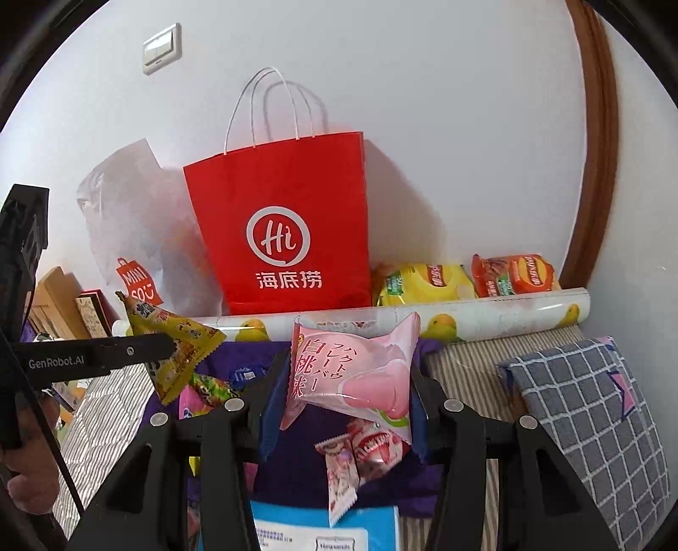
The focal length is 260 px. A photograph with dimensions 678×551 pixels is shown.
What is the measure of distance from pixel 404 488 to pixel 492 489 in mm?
95

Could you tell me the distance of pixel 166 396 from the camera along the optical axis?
0.460 ft

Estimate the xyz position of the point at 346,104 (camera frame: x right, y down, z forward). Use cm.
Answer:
(0.4, -26.8, 31.1)

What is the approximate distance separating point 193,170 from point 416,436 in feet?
1.132

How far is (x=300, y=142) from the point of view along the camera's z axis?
250 mm

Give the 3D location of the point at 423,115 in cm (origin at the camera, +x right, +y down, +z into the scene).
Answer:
(11.8, -25.7, 31.4)

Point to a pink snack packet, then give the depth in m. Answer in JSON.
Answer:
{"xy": [354, 373], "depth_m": 0.095}

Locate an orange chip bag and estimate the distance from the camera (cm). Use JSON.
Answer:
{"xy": [515, 276], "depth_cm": 38.3}

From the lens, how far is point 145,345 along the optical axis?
5.05 inches

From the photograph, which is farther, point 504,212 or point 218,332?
point 504,212

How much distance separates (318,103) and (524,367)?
1.474ft

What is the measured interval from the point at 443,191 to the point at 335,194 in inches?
8.08

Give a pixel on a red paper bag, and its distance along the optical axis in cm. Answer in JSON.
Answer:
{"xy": [282, 229], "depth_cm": 30.7}

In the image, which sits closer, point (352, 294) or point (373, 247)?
point (352, 294)

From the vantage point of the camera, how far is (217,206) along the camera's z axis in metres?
0.290

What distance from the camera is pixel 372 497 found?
0.611 feet

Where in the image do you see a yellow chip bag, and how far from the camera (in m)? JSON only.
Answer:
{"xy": [420, 282], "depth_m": 0.389}

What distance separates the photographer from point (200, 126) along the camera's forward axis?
319mm

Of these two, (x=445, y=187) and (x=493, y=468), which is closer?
(x=493, y=468)

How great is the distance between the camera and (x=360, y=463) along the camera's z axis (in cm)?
20.3

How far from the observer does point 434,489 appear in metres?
0.180
